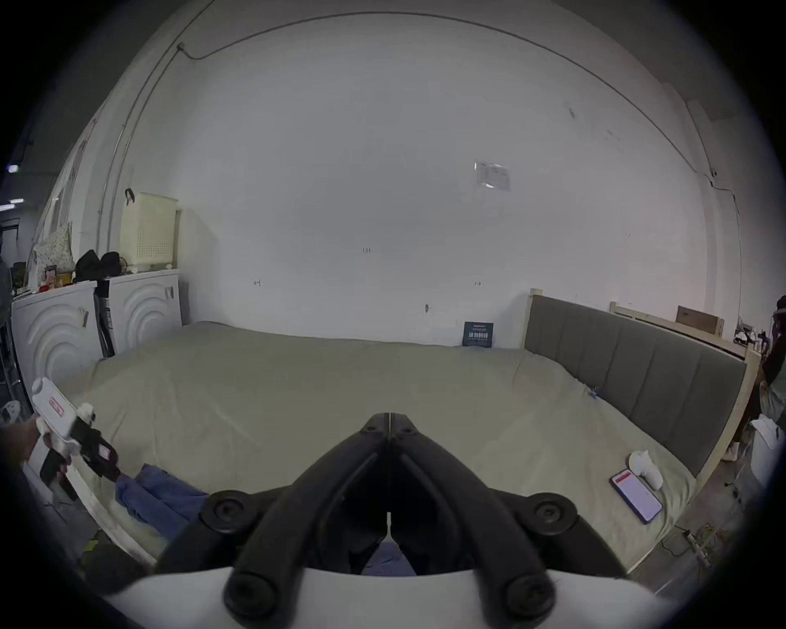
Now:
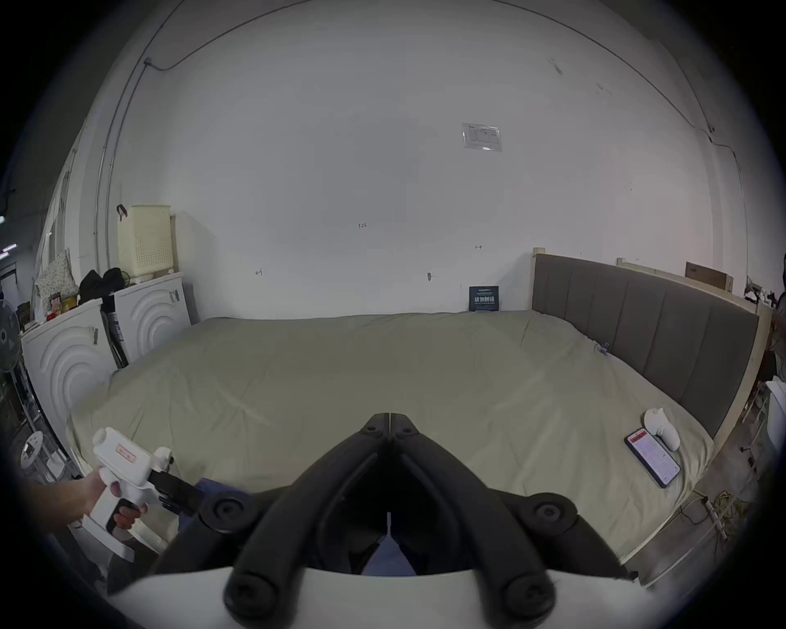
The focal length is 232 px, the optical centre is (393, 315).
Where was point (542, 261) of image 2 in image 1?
[538, 302]
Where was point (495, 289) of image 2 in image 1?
[490, 326]
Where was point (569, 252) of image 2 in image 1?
[564, 294]
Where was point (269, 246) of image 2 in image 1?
[271, 257]
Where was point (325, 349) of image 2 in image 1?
[318, 371]
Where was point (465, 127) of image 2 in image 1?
[477, 164]
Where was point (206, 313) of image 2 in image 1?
[199, 316]
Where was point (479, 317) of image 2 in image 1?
[473, 353]
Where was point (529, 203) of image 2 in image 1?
[530, 244]
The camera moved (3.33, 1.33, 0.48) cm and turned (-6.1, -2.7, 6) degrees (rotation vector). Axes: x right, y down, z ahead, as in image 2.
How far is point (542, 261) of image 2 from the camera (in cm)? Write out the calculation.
Same point in image 1: (538, 302)
Lens distortion: too large to triangulate
Depth by eye ≈ 100.9 cm
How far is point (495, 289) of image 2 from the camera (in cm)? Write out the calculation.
Same point in image 1: (490, 326)
Lens distortion: small
Without the rotation = (490, 326) rotated by (6.1, 2.7, -6) degrees = (503, 290)
Shift in x = 503 - 495 = 8 px, too small to triangulate
Depth by eye ≈ 119.7 cm
